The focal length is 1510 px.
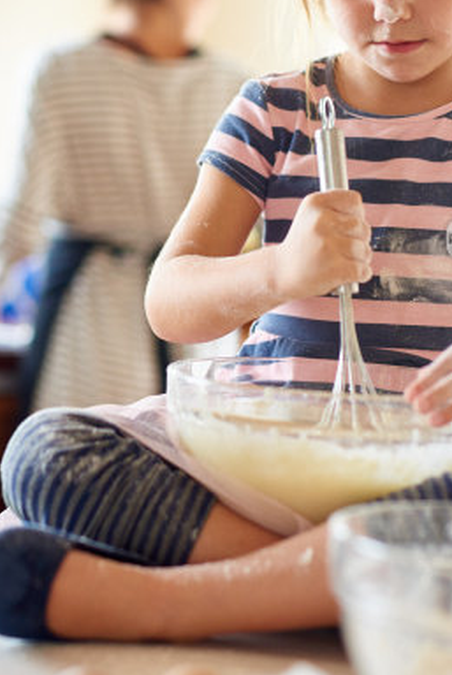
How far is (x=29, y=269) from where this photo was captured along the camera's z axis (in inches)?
107

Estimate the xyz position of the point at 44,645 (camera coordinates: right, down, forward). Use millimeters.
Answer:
(-93, 159, 795)

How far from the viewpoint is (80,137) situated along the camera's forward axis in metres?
2.32

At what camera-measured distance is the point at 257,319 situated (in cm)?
114

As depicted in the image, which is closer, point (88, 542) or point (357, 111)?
point (88, 542)

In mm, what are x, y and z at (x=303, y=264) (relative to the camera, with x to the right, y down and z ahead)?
(47, -44, 909)

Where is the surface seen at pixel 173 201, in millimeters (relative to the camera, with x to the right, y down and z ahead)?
(-82, -211, 2335)

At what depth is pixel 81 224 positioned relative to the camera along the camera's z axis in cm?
238

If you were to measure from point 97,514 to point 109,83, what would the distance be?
1.49 meters

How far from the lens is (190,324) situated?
1065 millimetres

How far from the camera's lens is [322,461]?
33.9 inches

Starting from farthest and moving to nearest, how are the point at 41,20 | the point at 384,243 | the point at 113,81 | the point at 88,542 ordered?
the point at 41,20 → the point at 113,81 → the point at 384,243 → the point at 88,542

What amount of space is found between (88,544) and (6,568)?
11cm

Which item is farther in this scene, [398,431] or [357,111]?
[357,111]

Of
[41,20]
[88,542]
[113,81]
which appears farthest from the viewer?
[41,20]

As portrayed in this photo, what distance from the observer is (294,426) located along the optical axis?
3.05ft

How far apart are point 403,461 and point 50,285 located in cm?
160

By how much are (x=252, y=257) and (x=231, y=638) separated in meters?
0.26

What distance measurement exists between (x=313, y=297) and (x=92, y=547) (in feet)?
1.05

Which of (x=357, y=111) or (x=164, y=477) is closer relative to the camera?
(x=164, y=477)

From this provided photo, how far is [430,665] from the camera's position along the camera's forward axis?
60cm

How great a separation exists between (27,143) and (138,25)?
252mm

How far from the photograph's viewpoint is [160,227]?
235cm
